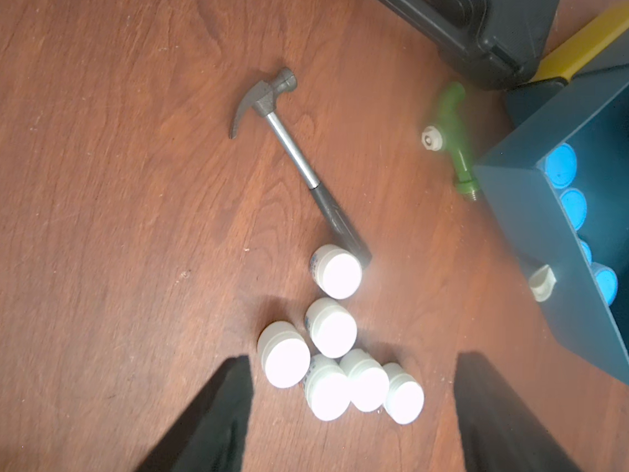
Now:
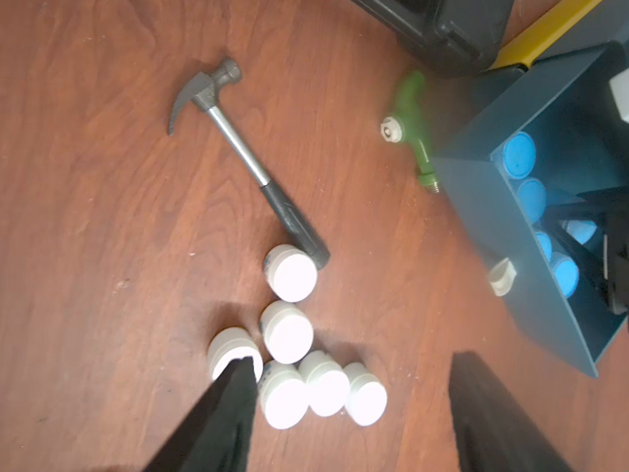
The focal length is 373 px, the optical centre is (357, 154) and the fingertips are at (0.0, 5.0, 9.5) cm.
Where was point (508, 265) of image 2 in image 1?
[549, 272]
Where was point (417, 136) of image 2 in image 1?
[456, 145]
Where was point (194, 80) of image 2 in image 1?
[255, 88]
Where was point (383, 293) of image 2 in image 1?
[420, 296]
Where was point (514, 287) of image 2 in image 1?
[553, 293]
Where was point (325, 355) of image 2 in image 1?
[365, 353]
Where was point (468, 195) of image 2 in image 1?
[510, 202]
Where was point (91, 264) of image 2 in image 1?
[158, 254]
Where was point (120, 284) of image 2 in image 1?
[183, 275]
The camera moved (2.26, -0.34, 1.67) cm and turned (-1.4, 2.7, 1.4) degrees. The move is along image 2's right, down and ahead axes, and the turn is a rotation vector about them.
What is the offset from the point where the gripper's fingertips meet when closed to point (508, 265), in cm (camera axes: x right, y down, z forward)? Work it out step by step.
Same point in image 1: (549, 272)
Lens distortion: small
Corrected for the turn = (549, 272) rotated by (1.4, -2.7, -1.4) degrees = (529, 255)
Parallax in x = 529 - 508 = 21 px
Pixels from centre = 529 - 357 = 172 px
Depth = (focal length * move right - pixels from centre * move ahead) / parallax = (373 * 2.26 - 172 * 1.67) / 21 = (842.98 - 287.24) / 21 = 555.74 / 21 = 26.5 cm
Right of the camera ≈ 10.8 cm
Down from the camera ≈ 7.4 cm
From the fingertips = (right, down, depth) - fingertips = (10.8, 7.4, 26.5) - (0.0, 5.0, 9.5) = (10.8, 2.4, 17.0) cm
Between the fingers? no
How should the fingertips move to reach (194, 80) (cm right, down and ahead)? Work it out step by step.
Same point in image 1: (255, 88)
Lens distortion: small
Corrected for the turn = (255, 88) rotated by (1.4, -2.7, -1.4) degrees = (234, 80)
Parallax in x = 234 - 194 = 40 px
Pixels from centre = 234 - 357 = -123 px
Depth = (focal length * move right - pixels from centre * move ahead) / parallax = (373 * 2.26 - (-123) * 1.67) / 40 = (842.98 - (-205.41)) / 40 = 1048.39 / 40 = 26.2 cm
Right of the camera ≈ -11.5 cm
Down from the camera ≈ -4.8 cm
From the fingertips = (right, down, depth) - fingertips = (-11.5, -4.8, 26.2) - (0.0, 5.0, 9.5) = (-11.5, -9.8, 16.7) cm
Between the fingers? no
